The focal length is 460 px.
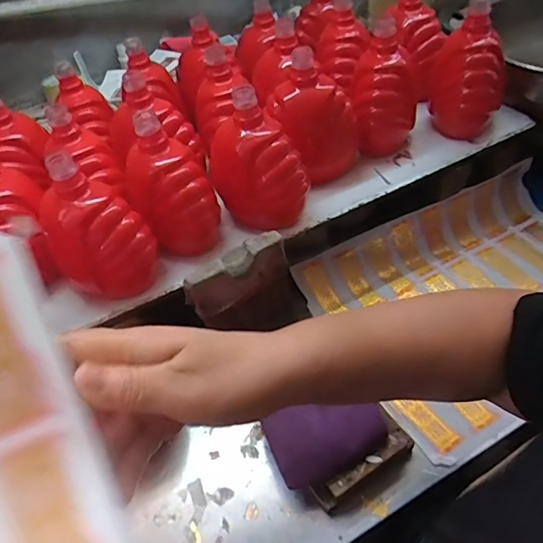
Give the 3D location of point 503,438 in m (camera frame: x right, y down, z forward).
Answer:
(0.247, 0.178, 0.499)

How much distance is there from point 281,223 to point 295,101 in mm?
150

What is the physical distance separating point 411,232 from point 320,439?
0.341 metres

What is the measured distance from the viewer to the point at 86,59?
0.976m

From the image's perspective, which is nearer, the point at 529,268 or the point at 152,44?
the point at 529,268

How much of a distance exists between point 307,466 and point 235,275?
216 mm

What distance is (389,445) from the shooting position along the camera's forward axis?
478 millimetres

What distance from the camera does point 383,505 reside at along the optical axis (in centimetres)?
47.3

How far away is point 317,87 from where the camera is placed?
570 millimetres

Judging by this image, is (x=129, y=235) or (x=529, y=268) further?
(x=529, y=268)

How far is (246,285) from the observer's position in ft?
1.757

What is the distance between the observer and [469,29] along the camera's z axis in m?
0.601

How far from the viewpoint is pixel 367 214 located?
0.658m

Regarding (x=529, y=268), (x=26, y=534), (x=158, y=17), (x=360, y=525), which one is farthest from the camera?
(x=158, y=17)

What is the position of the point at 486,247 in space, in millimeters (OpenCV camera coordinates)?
(323, -37, 698)

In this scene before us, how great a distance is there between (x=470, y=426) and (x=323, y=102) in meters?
0.419

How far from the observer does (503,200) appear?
2.336ft

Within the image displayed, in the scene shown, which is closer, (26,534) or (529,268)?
(26,534)

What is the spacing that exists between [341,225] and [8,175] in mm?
440

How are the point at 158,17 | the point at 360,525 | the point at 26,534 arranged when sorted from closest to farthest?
the point at 26,534
the point at 360,525
the point at 158,17

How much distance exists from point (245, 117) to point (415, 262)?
34.8cm

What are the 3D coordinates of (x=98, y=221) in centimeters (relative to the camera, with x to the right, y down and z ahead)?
(-17.9, -5.2, 47.6)

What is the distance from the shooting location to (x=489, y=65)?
59.9 centimetres
